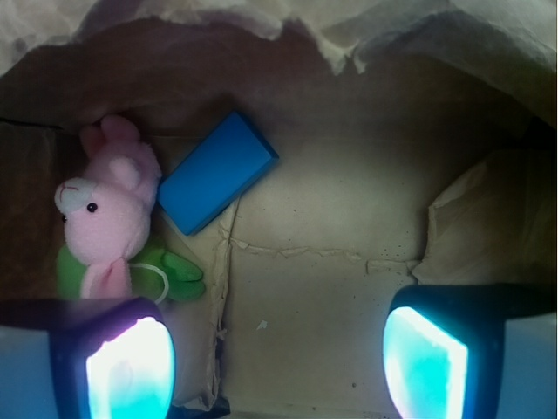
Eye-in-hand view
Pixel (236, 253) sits 19.0 centimetres from the camera.
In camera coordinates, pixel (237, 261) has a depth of 19.0 centimetres.
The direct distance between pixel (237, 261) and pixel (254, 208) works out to 3.7 centimetres.
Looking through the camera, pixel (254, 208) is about 18.6 centimetres away.
